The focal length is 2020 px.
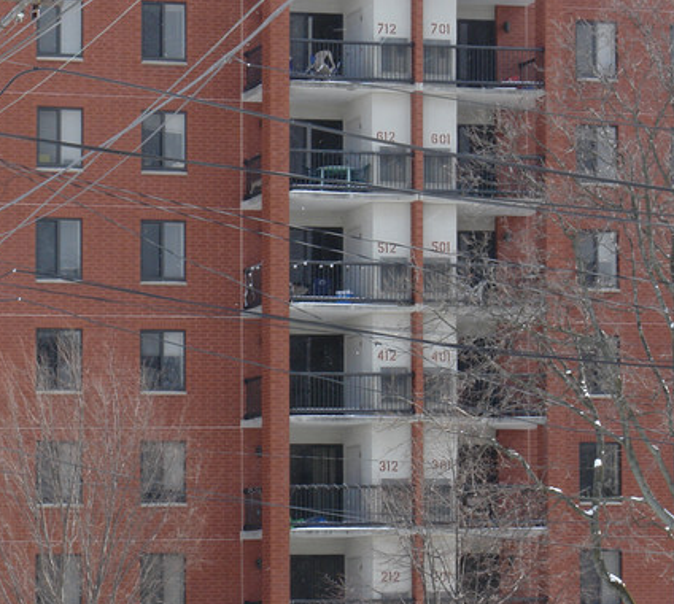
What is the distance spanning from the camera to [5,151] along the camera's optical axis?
49.8 metres

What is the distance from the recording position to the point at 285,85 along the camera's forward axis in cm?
5068

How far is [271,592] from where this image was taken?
1935 inches

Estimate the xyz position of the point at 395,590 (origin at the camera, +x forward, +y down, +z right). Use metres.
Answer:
(49.74, 7.06, 1.41)

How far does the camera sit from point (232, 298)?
51.2 meters

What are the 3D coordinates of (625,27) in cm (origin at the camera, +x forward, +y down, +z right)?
(4766, -640, 671)

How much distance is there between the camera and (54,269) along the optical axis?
50.0m

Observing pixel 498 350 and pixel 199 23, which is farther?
pixel 199 23

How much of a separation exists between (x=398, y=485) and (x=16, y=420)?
9.36 meters

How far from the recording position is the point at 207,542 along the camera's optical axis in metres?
50.2

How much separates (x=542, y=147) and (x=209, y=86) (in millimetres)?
8649

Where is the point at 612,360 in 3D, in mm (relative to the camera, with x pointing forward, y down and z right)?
(36944, 1047, 4969)

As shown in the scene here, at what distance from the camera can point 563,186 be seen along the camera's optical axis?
4163 cm

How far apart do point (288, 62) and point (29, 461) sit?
40.7 feet

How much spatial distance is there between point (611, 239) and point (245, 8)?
11050 millimetres

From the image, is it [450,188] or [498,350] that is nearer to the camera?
[498,350]

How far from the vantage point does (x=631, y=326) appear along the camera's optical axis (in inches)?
1987

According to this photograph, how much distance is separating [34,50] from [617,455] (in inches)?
698

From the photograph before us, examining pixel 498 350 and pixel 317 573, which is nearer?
pixel 498 350

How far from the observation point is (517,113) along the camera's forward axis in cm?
5141

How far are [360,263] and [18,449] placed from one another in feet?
33.5
